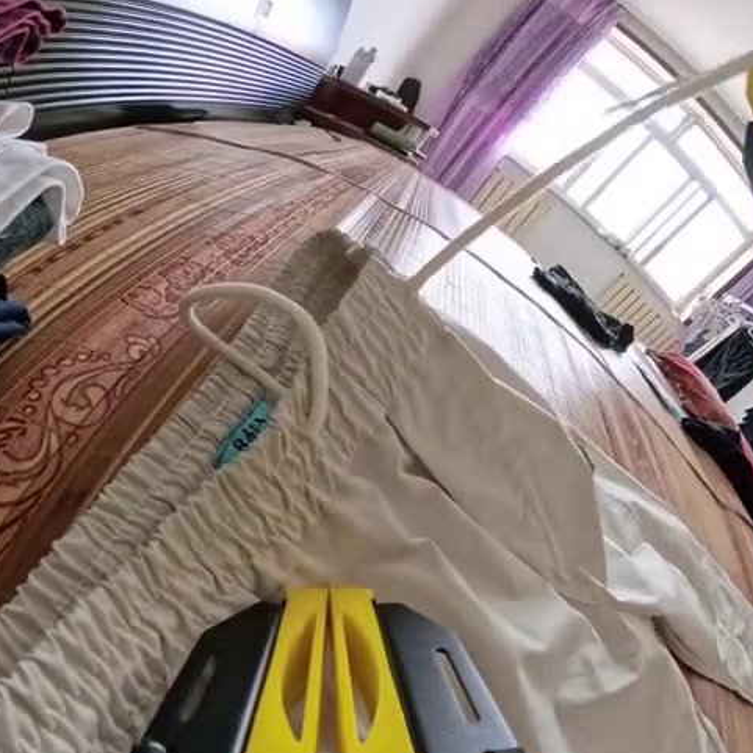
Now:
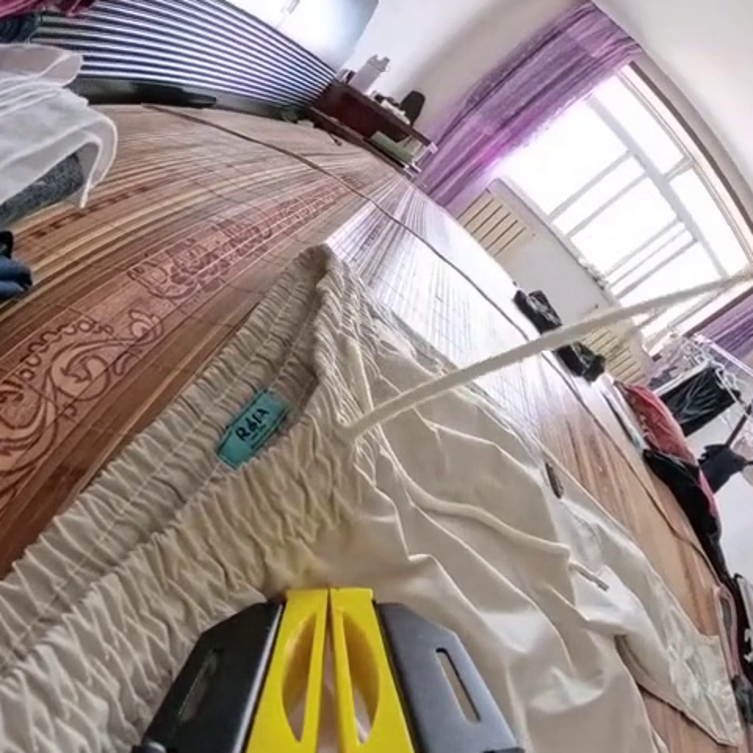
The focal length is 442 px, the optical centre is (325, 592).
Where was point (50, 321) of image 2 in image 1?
[50, 356]
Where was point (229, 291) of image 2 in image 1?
[225, 303]
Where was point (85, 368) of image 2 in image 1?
[85, 396]
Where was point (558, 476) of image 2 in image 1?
[588, 454]
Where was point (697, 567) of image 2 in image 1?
[746, 537]
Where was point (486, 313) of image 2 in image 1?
[502, 294]
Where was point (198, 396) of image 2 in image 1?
[194, 412]
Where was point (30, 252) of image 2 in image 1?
[28, 289]
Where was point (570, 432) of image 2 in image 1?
[600, 408]
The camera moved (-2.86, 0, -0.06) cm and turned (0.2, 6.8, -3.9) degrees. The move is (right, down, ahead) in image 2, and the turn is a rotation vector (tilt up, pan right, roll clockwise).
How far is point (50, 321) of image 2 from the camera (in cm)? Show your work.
Same point in image 1: (50, 356)
Lens distortion: too large to triangulate
Estimated depth ≈ 23.2 cm
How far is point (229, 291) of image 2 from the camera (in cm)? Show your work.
Same point in image 1: (225, 303)
Lens distortion: too large to triangulate
Estimated depth ≈ 35.1 cm
